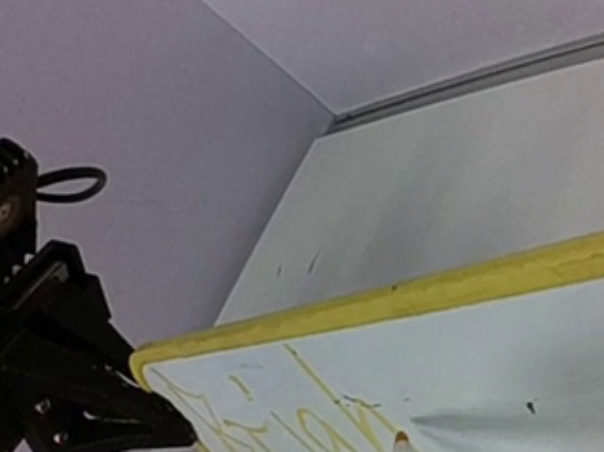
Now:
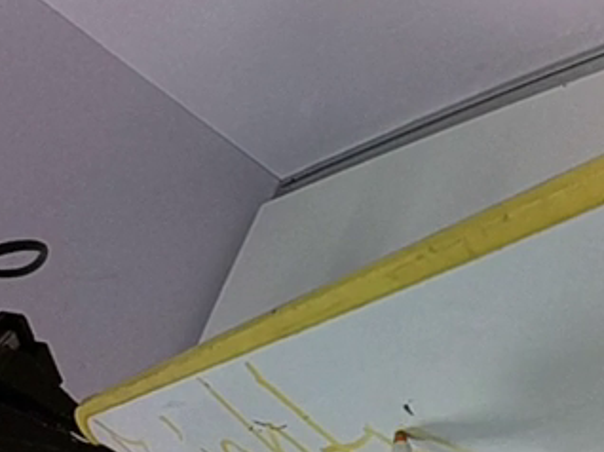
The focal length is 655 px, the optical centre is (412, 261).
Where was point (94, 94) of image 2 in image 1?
[152, 16]
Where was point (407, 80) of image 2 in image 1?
[479, 27]
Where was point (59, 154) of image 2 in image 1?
[112, 75]
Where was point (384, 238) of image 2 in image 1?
[445, 187]
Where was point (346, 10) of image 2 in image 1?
out of view
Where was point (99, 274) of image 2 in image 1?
[145, 199]
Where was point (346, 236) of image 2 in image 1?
[404, 181]
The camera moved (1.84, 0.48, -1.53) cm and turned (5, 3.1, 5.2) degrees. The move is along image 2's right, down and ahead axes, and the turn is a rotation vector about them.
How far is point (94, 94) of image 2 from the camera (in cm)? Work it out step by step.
Match in image 1: (152, 16)
Lens distortion: too large to triangulate
Estimated depth ≈ 72.2 cm
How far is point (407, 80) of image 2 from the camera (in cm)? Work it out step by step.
Match in image 1: (479, 27)
Lens distortion: too large to triangulate
Estimated depth ≈ 64.7 cm
